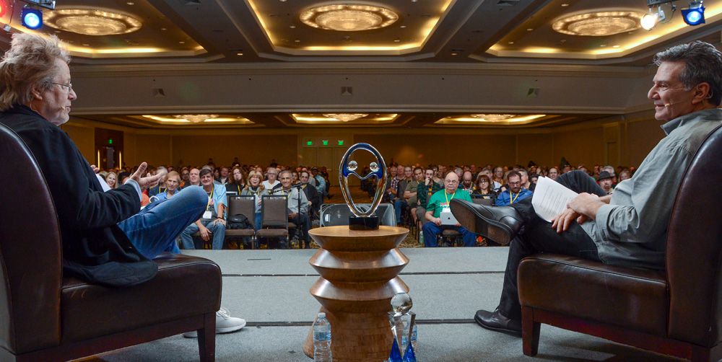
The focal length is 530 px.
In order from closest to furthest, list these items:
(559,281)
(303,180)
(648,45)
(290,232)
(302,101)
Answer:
(559,281)
(290,232)
(303,180)
(648,45)
(302,101)

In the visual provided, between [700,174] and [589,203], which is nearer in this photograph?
[700,174]

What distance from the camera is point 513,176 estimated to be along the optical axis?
629 centimetres

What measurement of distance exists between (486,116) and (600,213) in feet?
55.6

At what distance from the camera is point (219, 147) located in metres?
21.8

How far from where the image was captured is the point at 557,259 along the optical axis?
6.46 feet

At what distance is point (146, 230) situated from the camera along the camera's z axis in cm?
196

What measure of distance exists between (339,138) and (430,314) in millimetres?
18662

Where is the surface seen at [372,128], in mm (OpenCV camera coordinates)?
(446, -2087, 21234)

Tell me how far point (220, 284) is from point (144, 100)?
13.0 m

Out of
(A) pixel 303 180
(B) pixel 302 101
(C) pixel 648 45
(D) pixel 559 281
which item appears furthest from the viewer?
(B) pixel 302 101

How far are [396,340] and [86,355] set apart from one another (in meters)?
0.98

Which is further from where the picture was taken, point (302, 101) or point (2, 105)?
point (302, 101)

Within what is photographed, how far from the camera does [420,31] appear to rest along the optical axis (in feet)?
36.5

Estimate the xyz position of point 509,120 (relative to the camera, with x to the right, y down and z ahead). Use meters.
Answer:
(5.57, -2.26, 19.98)

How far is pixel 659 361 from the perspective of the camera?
197cm

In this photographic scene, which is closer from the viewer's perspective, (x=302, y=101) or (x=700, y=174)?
(x=700, y=174)

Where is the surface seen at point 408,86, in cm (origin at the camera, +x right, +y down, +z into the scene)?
(119, -237, 1339)

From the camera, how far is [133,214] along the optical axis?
185cm

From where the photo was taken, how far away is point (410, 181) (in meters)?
9.95

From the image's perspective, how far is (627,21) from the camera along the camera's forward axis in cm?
1006

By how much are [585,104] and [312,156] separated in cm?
1068

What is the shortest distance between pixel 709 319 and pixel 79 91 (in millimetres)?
14552
